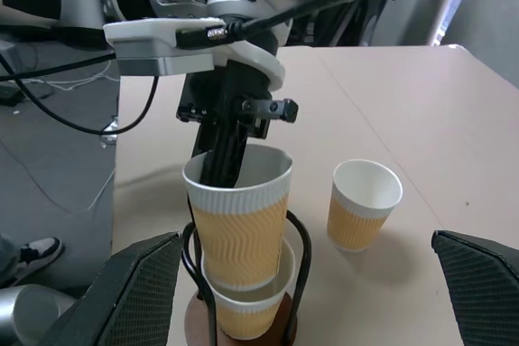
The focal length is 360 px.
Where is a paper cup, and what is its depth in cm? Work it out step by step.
Location: (366, 191)
Opposite edges: (359, 250), (370, 161)
Apparent size = √((370 - 359)² + (250 - 161)²) = 90 px
Actual size ≈ 9.9 cm
Depth = focal length · actual size / apparent size = 360 · 9.9 / 90 = 39.6 cm
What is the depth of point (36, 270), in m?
1.126
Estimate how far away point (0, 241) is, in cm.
101.0
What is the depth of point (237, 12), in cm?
22.3
